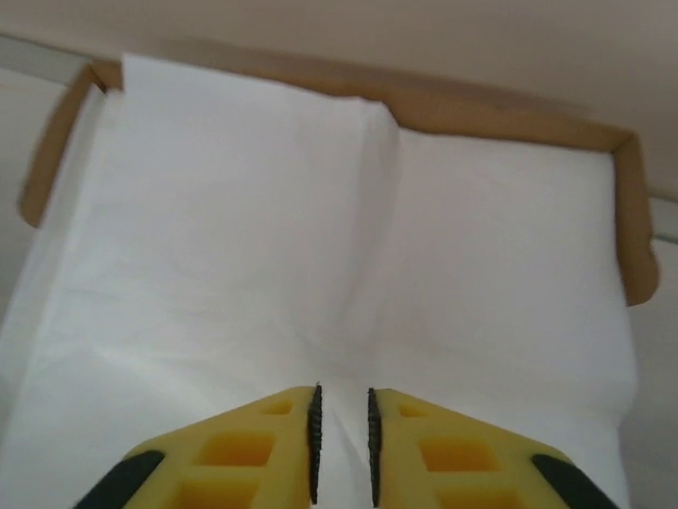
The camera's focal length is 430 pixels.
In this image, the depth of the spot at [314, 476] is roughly 0.08 metres.
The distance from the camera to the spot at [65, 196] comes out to 0.15 metres.
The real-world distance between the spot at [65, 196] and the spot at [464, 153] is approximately 0.15 metres.
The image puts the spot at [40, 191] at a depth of 0.15 metres.
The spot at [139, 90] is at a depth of 0.15 metres.
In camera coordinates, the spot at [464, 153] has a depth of 0.17 metres.
